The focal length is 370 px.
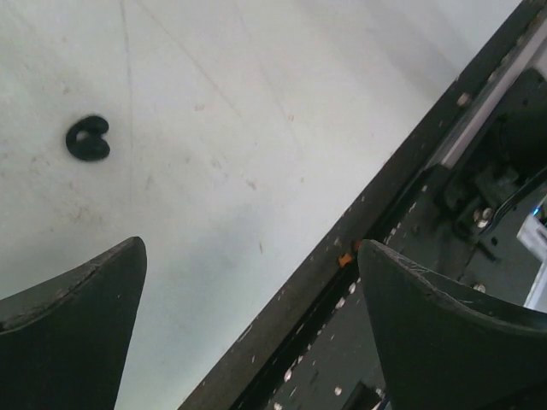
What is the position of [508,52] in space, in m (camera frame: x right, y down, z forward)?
(0.238, -0.154, 0.381)

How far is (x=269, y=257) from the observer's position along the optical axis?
0.731 ft

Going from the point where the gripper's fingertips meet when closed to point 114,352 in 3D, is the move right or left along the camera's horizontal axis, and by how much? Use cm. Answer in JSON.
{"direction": "left", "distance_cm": 4.1}

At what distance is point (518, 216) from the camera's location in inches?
11.90

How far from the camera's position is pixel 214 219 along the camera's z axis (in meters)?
0.215

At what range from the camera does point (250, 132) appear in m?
0.239

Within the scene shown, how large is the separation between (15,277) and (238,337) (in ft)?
0.385

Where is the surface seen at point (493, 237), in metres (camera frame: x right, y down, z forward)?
(0.165, 0.024, 0.283)

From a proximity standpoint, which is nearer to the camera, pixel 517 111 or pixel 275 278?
pixel 275 278

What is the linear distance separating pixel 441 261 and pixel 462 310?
203 mm

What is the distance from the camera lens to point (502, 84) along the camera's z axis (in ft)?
1.139

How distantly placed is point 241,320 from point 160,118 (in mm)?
128

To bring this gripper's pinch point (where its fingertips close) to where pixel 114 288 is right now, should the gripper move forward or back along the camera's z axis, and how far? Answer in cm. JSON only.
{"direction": "back", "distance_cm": 3.5}

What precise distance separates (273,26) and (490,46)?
0.771ft

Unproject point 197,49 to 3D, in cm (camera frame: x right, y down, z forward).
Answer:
(-5.0, -10.2, 23.9)

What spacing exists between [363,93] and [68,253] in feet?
0.753

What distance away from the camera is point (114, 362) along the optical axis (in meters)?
0.115

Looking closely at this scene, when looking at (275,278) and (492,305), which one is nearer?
(492,305)

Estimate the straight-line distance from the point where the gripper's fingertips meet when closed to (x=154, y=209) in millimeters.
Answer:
80

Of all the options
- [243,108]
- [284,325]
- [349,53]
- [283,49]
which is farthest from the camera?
[349,53]

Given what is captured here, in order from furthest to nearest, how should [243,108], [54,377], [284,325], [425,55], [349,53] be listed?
1. [425,55]
2. [349,53]
3. [243,108]
4. [284,325]
5. [54,377]

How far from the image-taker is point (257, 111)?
0.802ft

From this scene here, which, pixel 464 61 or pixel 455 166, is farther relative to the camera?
pixel 464 61

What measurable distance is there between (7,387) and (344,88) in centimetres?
26.6

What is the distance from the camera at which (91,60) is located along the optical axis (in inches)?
8.27

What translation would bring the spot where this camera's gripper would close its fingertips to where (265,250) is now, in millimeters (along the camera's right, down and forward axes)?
(5, 10, 74)

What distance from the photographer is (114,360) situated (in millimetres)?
115
